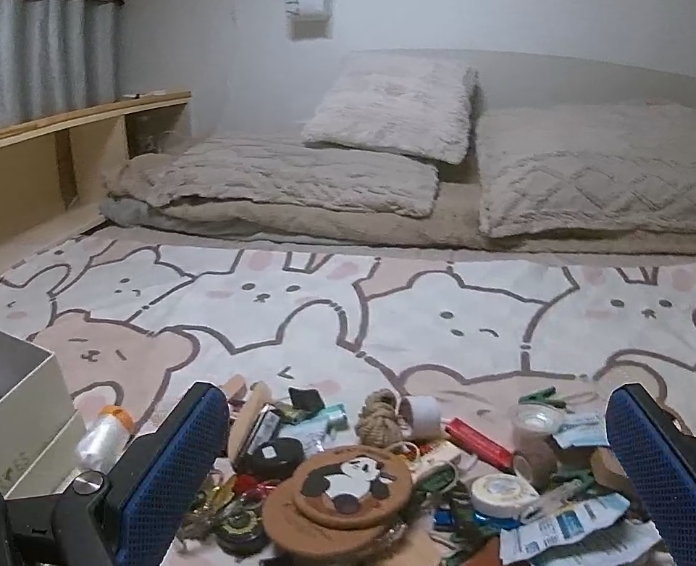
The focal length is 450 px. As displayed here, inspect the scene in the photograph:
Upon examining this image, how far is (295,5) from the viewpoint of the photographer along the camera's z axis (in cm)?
106.0

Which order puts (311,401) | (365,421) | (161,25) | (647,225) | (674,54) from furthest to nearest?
(161,25) → (674,54) → (647,225) → (311,401) → (365,421)

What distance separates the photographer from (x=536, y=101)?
1.10m

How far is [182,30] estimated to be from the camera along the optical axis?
1.26m

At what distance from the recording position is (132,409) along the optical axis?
48.6cm

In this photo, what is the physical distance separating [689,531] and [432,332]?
0.54 meters

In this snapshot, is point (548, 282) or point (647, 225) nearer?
point (548, 282)

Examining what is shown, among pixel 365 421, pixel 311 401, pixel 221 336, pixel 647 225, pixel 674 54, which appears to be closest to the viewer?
pixel 365 421

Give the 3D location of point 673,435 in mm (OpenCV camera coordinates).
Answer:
(67, 34, 72)

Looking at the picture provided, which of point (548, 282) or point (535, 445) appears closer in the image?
point (535, 445)

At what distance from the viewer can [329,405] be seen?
1.569 feet

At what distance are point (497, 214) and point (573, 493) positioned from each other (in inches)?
24.96

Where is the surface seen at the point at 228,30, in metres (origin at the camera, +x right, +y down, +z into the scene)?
(-0.412, -0.788, 1.233)

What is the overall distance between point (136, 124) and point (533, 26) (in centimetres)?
134.2

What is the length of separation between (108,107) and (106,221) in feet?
0.99

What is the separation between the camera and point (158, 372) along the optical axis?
55.6 centimetres

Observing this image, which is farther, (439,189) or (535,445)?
(439,189)

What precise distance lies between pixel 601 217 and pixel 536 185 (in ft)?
0.49

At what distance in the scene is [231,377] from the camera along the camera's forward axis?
0.54 metres

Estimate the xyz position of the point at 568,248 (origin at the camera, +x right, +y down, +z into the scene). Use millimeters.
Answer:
(424, -64, 789)

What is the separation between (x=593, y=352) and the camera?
1.655ft

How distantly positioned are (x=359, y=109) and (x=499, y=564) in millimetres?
960

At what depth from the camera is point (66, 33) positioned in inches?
41.68
